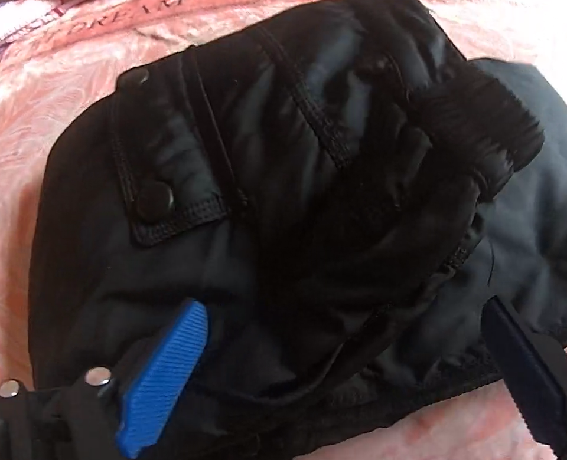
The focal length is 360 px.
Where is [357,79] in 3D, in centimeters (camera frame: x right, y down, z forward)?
(3.0, -6.2, 13.9)

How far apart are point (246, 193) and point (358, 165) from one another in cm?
4.4

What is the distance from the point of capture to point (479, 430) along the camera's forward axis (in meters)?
0.145

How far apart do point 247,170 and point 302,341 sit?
0.223ft

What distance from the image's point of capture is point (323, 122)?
5.33 inches

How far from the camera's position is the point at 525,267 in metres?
0.155

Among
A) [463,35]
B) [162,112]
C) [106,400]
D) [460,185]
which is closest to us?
[106,400]

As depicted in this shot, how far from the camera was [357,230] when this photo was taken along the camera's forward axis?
0.121 m

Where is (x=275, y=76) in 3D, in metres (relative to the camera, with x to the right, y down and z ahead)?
(-0.005, -0.066, 0.148)

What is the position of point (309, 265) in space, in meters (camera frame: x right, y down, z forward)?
(0.009, 0.013, 0.127)

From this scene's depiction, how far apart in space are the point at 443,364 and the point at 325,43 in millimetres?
154

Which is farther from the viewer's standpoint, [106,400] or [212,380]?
[212,380]

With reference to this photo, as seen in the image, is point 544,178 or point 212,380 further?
point 544,178

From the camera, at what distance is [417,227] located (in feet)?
0.360

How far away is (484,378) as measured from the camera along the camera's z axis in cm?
14.3

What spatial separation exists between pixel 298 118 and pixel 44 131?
12.35 inches

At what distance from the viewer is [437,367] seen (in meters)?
0.140

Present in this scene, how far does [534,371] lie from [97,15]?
2.152 feet

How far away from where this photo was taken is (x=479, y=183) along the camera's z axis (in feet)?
0.345

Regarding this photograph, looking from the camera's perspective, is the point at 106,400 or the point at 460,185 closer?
the point at 106,400

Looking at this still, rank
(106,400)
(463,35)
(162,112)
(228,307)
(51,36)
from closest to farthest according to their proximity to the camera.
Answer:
(106,400) → (228,307) → (162,112) → (463,35) → (51,36)

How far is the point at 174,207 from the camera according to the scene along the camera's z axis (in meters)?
0.143
